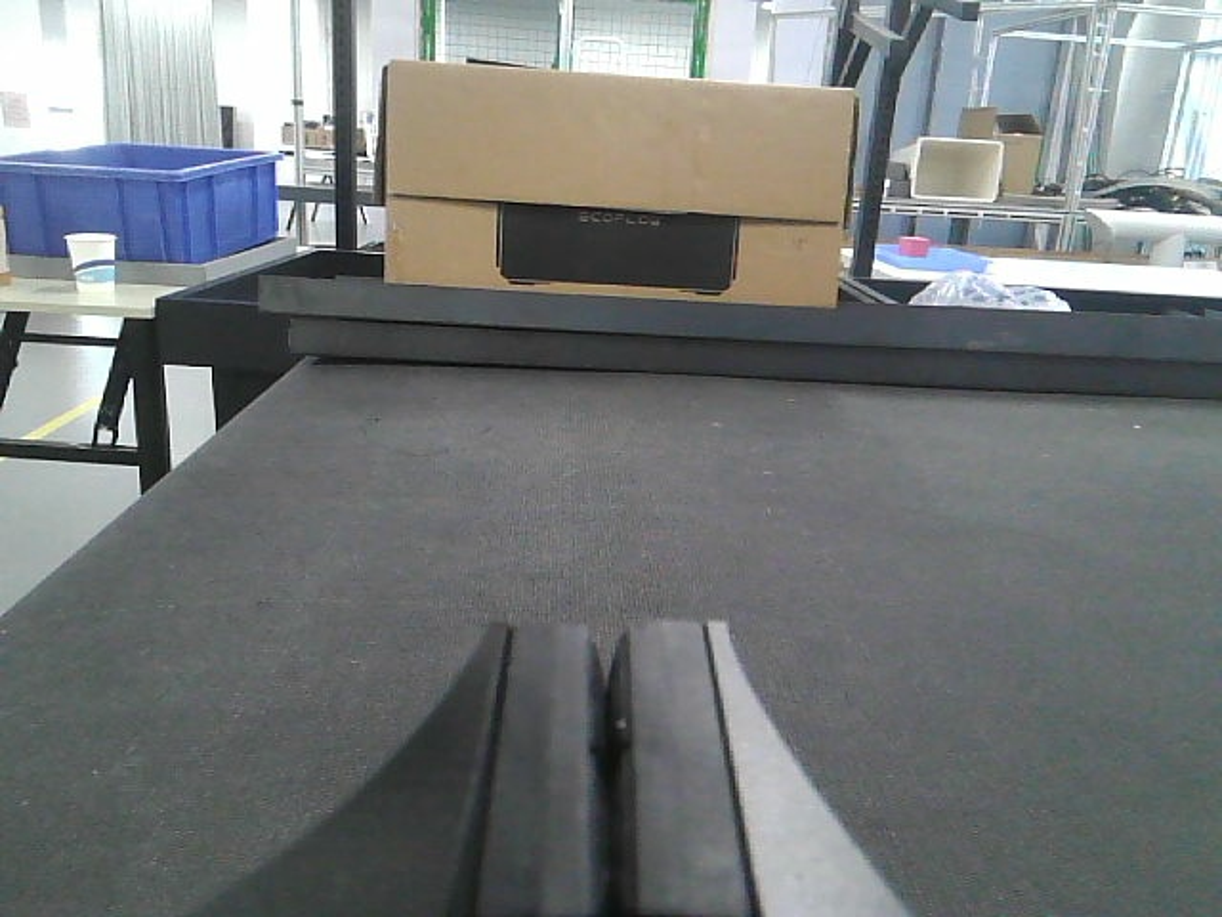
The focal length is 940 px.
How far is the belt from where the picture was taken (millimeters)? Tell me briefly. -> It's about 639 mm away.
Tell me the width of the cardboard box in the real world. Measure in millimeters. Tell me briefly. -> Approximately 207 mm.
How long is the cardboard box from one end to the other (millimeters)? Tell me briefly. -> 453 mm, roughly.
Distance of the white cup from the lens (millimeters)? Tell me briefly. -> It's 1365 mm away.
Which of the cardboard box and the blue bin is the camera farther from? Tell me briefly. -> Probably the blue bin.
